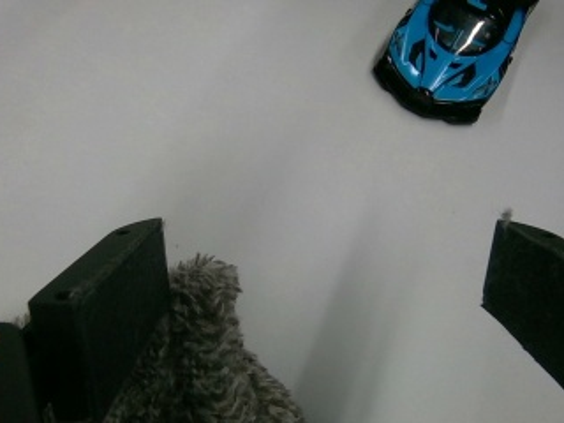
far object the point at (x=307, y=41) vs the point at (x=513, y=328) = The point at (x=307, y=41)
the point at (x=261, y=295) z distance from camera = 166 mm
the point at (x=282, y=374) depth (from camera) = 152 mm
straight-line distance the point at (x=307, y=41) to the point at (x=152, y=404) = 216 mm
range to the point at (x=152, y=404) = 97 mm
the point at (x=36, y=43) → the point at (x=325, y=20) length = 173 mm
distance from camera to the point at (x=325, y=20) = 250 mm
